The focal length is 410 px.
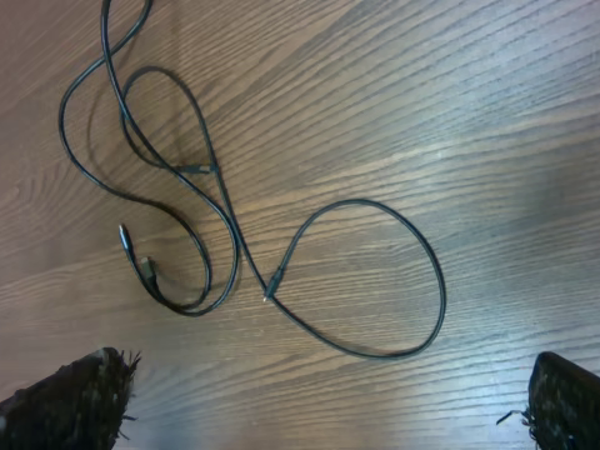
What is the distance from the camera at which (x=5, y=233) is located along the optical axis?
62.6cm

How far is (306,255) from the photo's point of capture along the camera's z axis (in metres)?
0.387

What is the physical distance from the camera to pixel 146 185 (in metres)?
0.464

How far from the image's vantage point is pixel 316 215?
37.0 centimetres

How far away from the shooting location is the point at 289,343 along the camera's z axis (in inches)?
16.69

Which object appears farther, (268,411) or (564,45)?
(268,411)

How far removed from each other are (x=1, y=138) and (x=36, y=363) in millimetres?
354

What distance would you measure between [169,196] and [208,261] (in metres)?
0.082

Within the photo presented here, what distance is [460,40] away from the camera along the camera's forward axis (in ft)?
0.916

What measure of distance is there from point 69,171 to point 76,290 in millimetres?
166

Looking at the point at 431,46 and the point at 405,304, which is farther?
the point at 405,304

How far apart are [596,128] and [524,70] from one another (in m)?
0.062

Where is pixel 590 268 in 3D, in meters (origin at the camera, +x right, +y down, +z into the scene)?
(0.209, 0.031, 0.273)

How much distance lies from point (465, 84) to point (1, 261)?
69.7 cm

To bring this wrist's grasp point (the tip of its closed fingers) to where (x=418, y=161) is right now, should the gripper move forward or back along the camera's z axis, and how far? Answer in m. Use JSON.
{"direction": "forward", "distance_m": 0.220}

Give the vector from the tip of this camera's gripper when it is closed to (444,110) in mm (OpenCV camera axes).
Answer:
(101, -121, 201)

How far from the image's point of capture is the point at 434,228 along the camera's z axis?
1.054 ft

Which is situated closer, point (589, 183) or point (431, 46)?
point (589, 183)

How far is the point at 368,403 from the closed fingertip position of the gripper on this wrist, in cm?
33.8

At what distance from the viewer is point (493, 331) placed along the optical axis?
0.319 metres

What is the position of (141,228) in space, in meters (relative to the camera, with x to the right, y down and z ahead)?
(-0.181, 0.004, 0.485)

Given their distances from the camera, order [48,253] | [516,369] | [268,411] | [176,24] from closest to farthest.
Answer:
[516,369], [176,24], [268,411], [48,253]

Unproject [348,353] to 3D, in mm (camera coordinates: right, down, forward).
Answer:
(47, 124, 390)

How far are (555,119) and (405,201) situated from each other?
12.2 cm

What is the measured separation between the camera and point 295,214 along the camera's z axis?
1.251ft

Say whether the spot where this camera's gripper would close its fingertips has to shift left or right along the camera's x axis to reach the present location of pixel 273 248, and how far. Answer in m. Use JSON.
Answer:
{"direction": "left", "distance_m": 0.034}

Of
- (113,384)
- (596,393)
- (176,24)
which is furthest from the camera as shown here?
(176,24)
